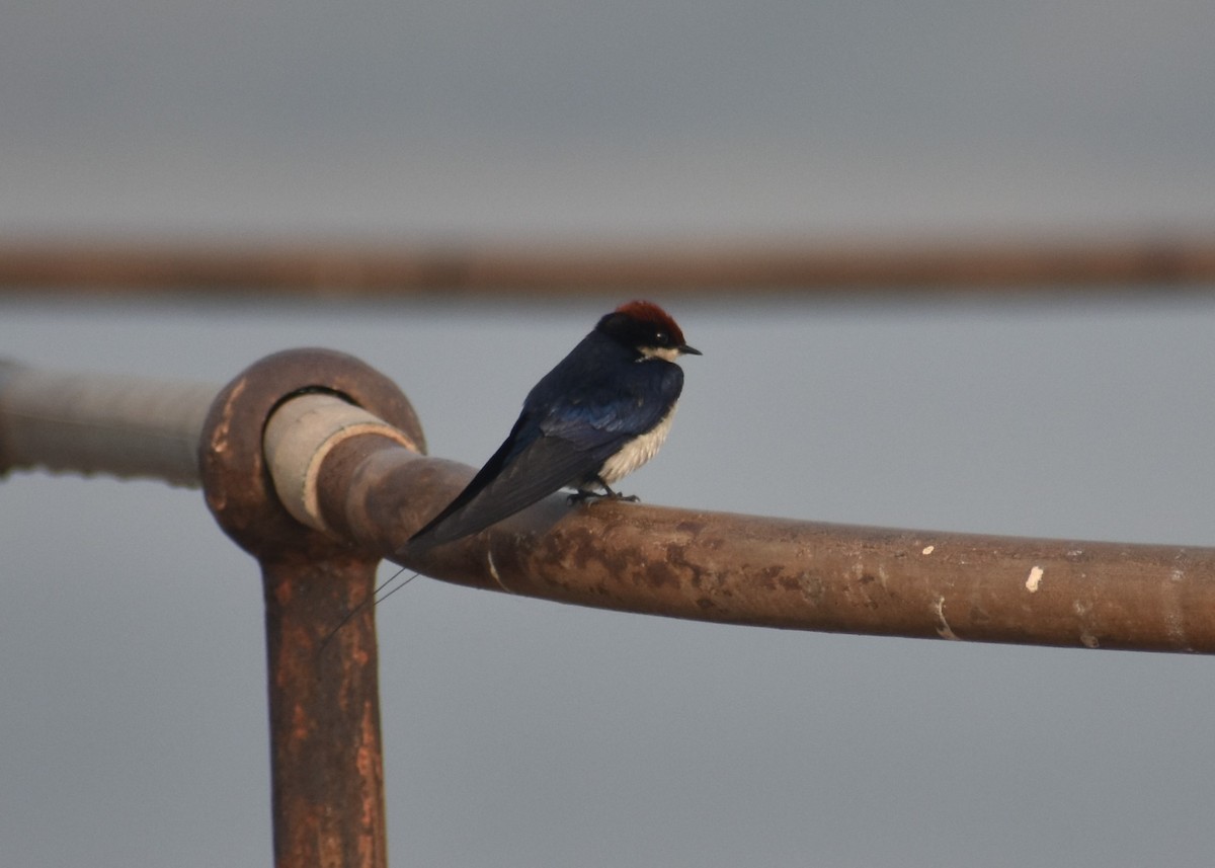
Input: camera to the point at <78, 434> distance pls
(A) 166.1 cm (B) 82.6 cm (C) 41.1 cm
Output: B
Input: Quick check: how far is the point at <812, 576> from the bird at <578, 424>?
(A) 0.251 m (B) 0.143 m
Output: A
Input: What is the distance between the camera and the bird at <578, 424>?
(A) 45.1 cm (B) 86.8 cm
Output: B
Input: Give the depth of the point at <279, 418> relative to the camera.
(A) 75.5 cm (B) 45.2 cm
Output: A
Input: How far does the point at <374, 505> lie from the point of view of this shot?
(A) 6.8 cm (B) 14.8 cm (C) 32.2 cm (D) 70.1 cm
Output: D
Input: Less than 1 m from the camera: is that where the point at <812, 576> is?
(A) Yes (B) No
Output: A
